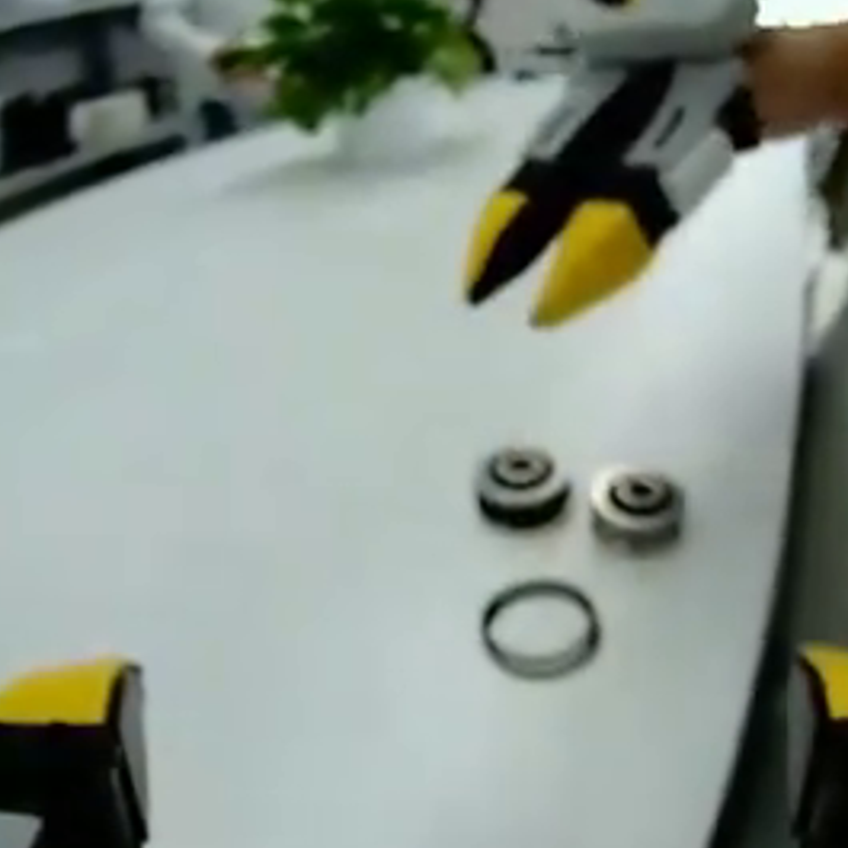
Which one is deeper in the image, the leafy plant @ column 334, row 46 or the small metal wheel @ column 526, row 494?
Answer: The leafy plant
